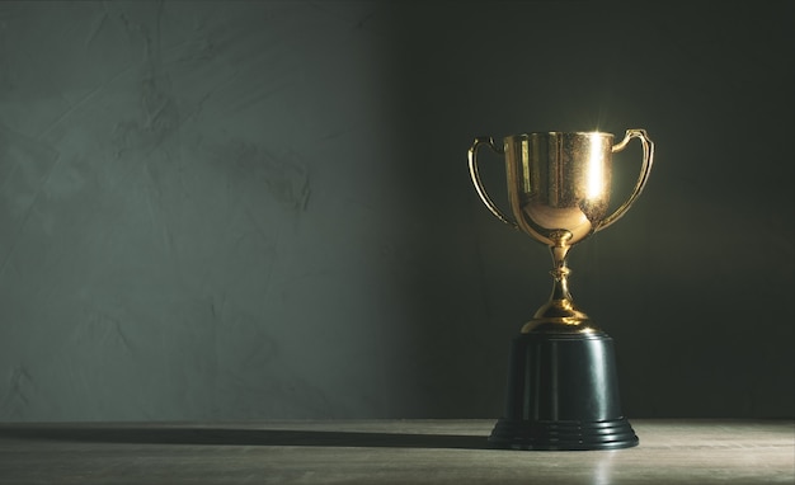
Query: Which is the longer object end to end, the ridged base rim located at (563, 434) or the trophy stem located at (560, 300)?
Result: the ridged base rim
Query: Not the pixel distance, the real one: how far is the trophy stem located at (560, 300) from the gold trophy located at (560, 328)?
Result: 0.1 ft
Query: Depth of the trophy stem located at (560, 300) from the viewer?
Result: 4.8 ft
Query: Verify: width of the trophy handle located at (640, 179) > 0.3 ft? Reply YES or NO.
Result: NO
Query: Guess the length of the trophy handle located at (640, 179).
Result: 0.3 ft
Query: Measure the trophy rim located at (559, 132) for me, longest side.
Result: 0.3 ft
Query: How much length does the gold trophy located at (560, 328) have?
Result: 0.8 ft
